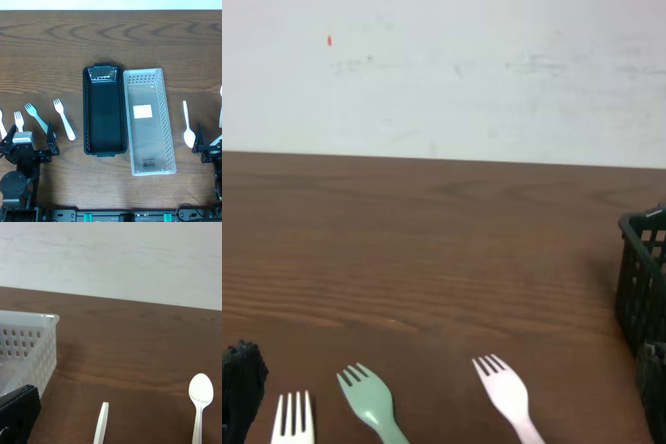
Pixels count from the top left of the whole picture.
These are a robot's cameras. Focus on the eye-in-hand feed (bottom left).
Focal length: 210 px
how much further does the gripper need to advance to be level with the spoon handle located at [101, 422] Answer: Still 4.9 inches.
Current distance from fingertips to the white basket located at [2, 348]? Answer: I estimate 13.1 inches.
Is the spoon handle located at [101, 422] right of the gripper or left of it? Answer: For the spoon handle located at [101, 422], it's left.
